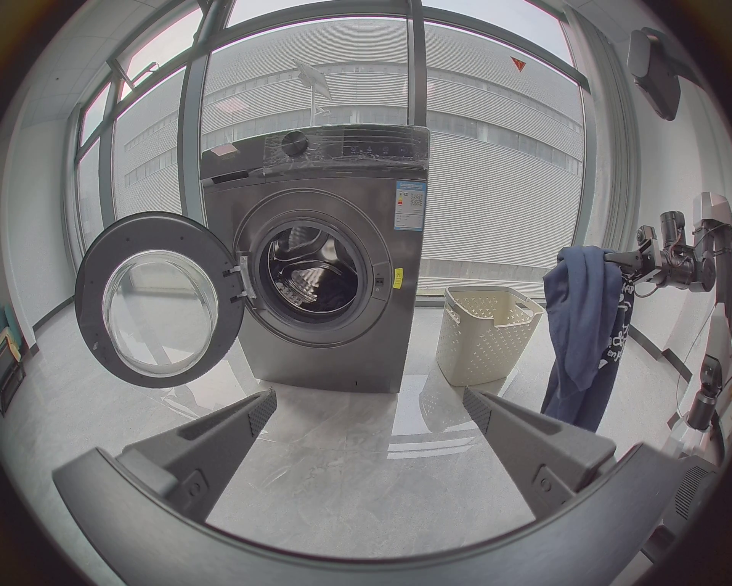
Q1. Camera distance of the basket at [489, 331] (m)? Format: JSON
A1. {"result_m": 0.584}

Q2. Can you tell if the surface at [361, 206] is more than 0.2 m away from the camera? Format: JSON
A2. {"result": true}

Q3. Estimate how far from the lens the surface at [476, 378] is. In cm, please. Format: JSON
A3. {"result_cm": 69.6}

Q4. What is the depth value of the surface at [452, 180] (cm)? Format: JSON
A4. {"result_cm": 104.9}

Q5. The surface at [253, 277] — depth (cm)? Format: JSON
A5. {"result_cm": 51.9}

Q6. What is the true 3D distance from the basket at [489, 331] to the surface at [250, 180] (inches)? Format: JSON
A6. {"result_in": 32.1}

